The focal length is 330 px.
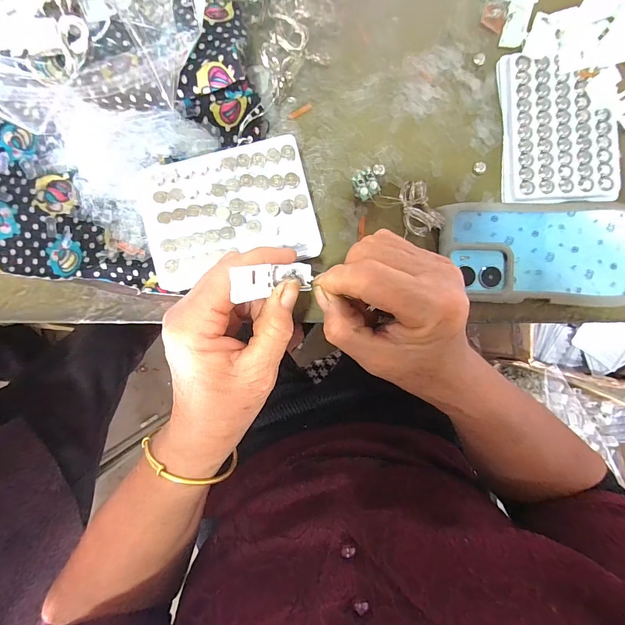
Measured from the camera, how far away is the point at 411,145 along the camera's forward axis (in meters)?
0.289

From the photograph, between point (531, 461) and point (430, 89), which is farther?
point (430, 89)

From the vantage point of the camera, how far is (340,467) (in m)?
0.310

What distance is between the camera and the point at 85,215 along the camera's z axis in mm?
284

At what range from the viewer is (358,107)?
0.288 m

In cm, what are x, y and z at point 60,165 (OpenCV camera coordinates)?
(-21.1, -12.3, 27.5)

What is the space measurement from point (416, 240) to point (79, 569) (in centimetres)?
36.1

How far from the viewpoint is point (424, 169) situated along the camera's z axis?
29.0 cm

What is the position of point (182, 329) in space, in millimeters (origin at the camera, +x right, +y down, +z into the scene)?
(-67, 9, 169)

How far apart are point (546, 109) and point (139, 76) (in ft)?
1.092

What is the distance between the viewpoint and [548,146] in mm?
277

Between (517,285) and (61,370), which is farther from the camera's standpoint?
(61,370)

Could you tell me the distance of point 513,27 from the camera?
0.280 meters

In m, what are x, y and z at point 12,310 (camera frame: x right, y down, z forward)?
(-0.265, -0.002, 0.291)

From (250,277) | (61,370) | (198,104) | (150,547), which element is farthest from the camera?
(61,370)

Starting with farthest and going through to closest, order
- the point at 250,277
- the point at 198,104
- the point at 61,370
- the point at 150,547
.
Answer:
the point at 61,370 > the point at 198,104 > the point at 150,547 > the point at 250,277

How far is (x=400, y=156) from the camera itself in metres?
0.289

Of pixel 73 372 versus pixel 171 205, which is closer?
pixel 171 205

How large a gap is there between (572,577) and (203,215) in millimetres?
334

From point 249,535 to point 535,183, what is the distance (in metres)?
0.362

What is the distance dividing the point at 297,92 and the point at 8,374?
36.67 inches

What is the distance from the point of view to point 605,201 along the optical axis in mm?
276

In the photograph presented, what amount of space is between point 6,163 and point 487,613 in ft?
1.535
